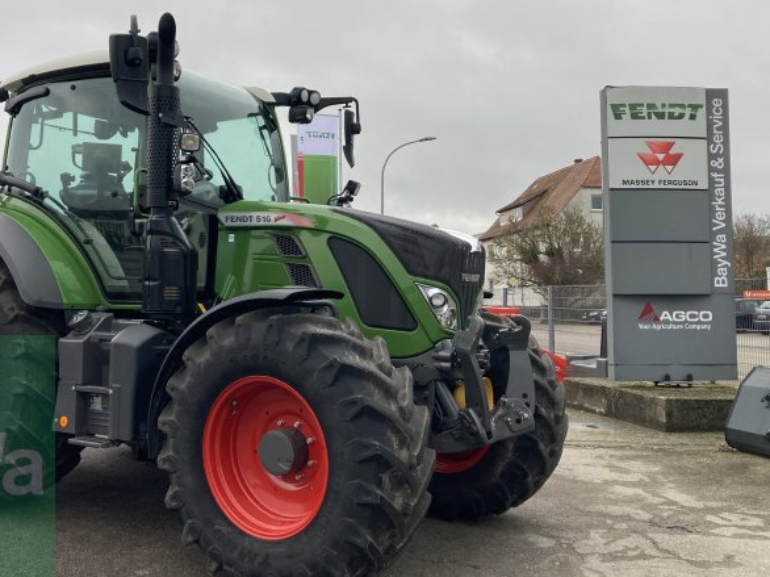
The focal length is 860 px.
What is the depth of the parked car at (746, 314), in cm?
986.7
